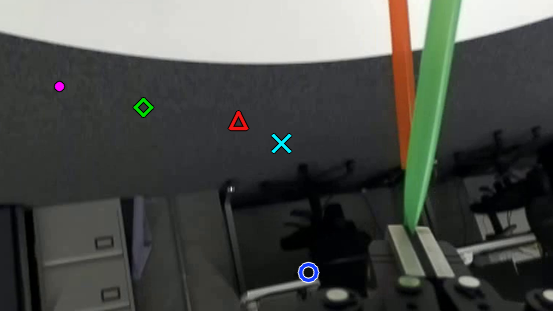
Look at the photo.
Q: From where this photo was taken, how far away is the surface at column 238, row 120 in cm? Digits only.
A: 255
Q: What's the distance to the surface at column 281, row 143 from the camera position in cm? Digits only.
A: 292
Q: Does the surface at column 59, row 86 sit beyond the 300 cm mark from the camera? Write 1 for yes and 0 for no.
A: 0
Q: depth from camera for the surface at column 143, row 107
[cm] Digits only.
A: 228
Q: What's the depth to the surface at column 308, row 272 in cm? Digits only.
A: 356
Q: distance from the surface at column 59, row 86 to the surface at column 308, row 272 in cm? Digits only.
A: 217
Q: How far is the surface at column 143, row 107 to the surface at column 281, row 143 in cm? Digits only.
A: 89
